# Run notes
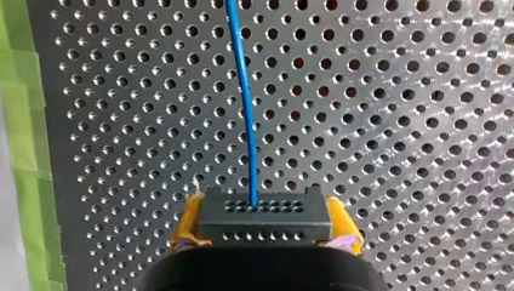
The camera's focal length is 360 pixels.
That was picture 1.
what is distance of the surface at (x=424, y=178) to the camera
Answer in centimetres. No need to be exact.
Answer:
29 centimeters.
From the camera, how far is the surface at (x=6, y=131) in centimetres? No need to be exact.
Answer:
33 centimeters.
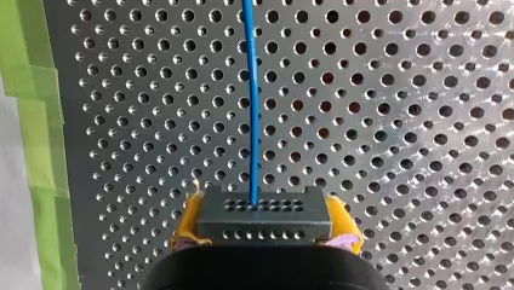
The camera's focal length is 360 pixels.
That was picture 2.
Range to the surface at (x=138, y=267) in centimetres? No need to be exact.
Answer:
35 centimeters.
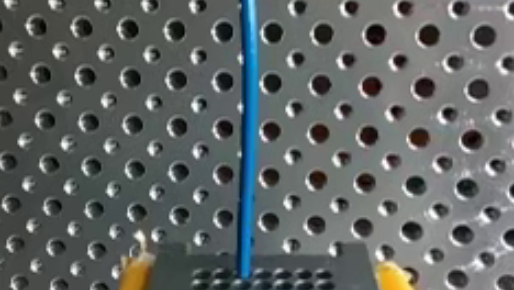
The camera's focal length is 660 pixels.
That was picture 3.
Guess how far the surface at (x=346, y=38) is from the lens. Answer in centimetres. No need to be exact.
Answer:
26 centimeters.
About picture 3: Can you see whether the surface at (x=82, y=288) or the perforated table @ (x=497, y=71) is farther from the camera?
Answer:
The surface at (x=82, y=288).
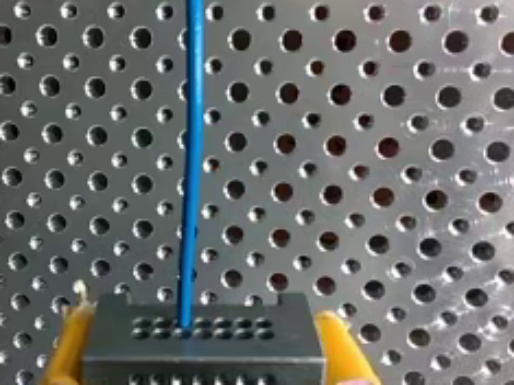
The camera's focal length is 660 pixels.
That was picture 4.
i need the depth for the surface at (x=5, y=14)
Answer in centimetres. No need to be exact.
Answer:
27 centimeters.
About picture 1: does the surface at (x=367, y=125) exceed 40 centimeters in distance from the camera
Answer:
No.
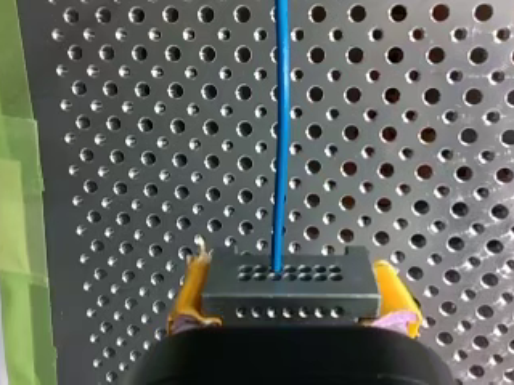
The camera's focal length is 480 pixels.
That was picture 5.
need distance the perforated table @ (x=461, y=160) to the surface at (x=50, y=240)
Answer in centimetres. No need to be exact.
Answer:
26 centimeters.
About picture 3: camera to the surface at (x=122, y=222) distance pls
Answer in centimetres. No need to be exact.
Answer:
30 centimeters.
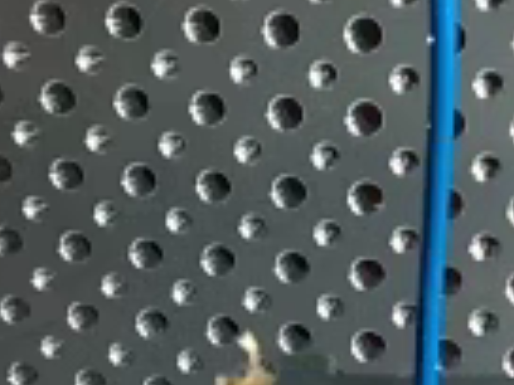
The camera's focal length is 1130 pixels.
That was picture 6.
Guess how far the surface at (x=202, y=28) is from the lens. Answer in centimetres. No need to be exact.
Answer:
29 centimeters.
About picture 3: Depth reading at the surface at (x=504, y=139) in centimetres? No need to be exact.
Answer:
26 centimeters.
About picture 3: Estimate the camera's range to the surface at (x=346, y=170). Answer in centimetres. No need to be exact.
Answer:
27 centimeters.
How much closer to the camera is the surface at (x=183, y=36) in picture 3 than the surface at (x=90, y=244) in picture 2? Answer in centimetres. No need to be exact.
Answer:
7 centimeters.
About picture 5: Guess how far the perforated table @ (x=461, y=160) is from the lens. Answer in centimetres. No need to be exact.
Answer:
25 centimeters.
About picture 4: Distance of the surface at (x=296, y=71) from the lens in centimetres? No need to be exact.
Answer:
27 centimeters.
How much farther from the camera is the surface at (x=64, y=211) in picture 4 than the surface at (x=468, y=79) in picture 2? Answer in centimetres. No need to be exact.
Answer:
5 centimeters.
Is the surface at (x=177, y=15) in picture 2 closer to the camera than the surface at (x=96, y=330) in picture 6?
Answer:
Yes.
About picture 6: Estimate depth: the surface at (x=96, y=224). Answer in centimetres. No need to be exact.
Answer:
31 centimeters.
